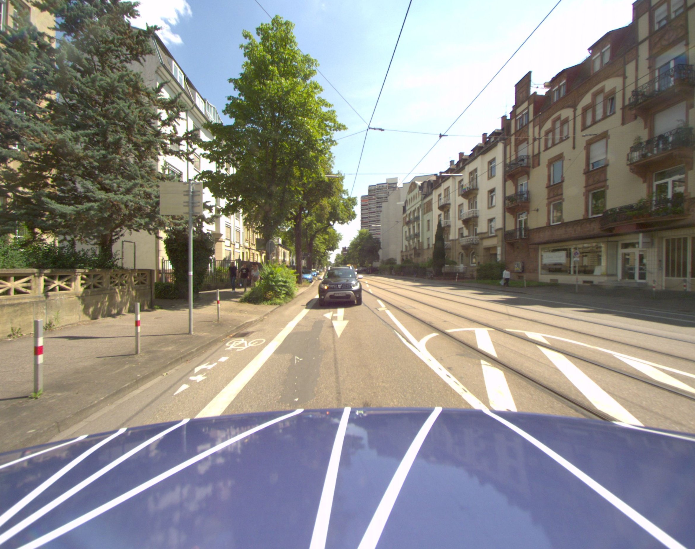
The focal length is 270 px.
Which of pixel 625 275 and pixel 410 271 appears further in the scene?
pixel 410 271

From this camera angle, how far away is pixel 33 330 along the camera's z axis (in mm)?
5827

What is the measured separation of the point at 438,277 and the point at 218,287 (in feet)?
81.4

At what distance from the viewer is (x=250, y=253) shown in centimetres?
4339

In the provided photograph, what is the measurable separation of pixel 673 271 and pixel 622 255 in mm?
7167

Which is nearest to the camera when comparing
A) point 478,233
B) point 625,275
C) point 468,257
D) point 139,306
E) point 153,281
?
point 139,306

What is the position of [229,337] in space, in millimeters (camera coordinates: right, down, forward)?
(-2963, 1570, 6782)

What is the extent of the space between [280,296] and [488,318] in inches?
346

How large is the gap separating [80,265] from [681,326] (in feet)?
55.3

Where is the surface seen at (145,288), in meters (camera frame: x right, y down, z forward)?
(-7.11, 0.50, 9.46)

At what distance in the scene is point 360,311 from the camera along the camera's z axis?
410 inches

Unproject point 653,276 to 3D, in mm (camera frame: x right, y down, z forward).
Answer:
(18384, 123, 16099)

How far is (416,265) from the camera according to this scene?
1928 inches

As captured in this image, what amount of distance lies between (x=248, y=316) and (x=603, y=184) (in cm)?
2495

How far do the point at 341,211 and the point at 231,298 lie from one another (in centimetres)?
1997

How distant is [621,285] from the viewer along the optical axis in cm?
1737

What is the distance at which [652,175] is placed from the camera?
16.2m

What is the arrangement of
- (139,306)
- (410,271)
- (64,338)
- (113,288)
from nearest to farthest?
1. (64,338)
2. (113,288)
3. (139,306)
4. (410,271)

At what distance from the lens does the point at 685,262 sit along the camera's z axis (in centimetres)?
1484

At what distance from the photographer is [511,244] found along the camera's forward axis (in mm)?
27933

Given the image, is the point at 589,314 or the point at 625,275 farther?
the point at 625,275

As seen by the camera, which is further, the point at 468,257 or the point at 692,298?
the point at 468,257

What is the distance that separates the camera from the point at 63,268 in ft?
22.4
